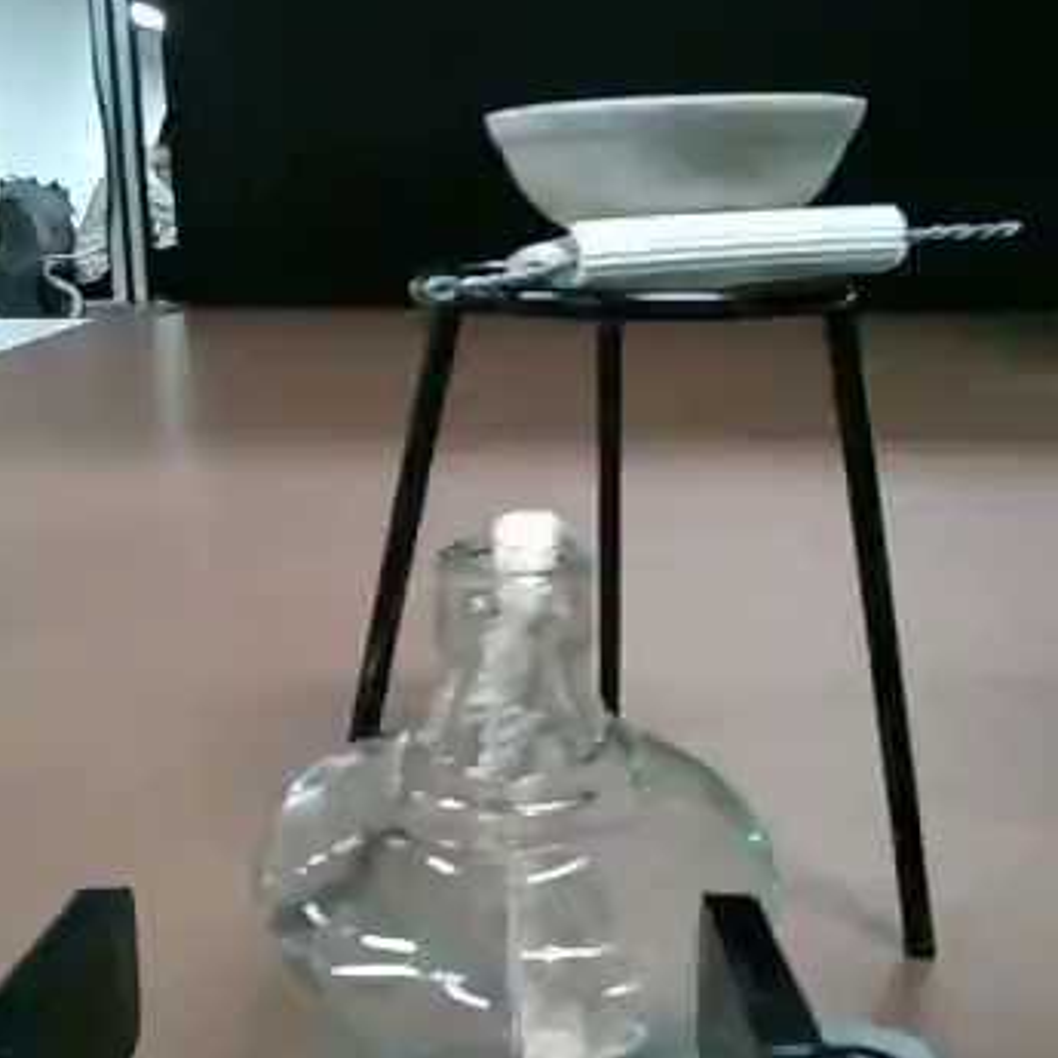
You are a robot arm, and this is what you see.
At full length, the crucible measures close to 5.8 centimeters.
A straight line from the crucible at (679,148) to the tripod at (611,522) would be 12.1 centimeters long.
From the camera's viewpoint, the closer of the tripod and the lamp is the lamp.
